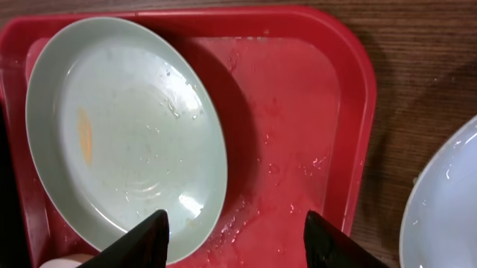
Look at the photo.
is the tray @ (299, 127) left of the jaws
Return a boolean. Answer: false
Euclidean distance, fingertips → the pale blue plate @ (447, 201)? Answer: About 4.4 inches straight-line.
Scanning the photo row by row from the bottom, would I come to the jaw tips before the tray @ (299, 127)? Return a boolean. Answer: True.
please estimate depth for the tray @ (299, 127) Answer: Approximately 5.8 inches.
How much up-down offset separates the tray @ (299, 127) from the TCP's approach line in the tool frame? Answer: Offset is 0.5 inches up.
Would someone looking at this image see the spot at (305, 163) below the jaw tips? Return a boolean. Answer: False.
